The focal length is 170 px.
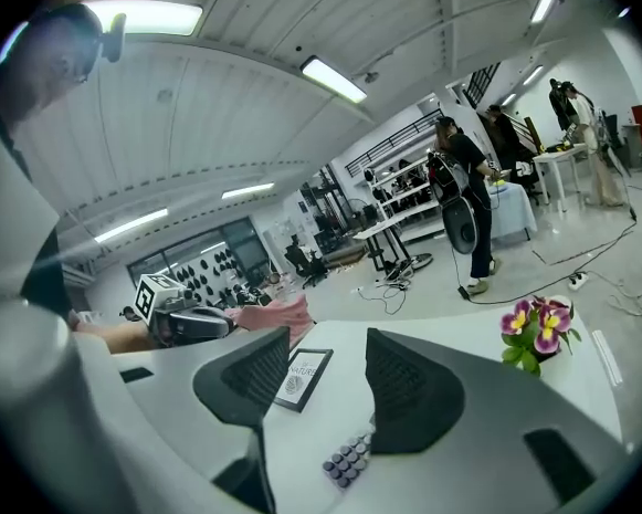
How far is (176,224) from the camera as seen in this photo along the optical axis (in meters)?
3.348

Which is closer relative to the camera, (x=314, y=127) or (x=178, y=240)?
(x=314, y=127)

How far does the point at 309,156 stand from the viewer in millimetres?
3836

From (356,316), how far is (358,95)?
2.933m

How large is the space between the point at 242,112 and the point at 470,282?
3.285 m

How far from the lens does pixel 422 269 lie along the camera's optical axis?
2159 millimetres

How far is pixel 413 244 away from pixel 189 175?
4311 millimetres

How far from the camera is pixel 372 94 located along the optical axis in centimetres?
217.4

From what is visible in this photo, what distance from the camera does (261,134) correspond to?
7.325 ft

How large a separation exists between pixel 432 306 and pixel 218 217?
5045 millimetres

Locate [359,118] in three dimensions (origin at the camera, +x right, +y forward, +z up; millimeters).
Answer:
(802, 2898, 2988)

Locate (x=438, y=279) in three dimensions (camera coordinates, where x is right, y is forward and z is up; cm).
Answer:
(141.5, 175.7, -28.4)

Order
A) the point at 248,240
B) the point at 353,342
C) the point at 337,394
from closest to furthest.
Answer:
the point at 337,394, the point at 353,342, the point at 248,240

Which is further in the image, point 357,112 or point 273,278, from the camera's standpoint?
point 273,278

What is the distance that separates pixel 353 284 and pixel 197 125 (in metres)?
3.286

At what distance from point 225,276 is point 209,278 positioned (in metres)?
0.541

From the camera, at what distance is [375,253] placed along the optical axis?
2975 millimetres

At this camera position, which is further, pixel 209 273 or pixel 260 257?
pixel 260 257

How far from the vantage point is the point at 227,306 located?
163.00 inches

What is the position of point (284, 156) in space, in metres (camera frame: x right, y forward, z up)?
(-0.822, 3.272, 2.185)

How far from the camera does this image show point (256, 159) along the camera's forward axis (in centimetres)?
289.4

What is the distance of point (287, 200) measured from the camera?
5.051 m

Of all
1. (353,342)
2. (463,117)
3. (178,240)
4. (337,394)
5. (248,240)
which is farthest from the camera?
(248,240)
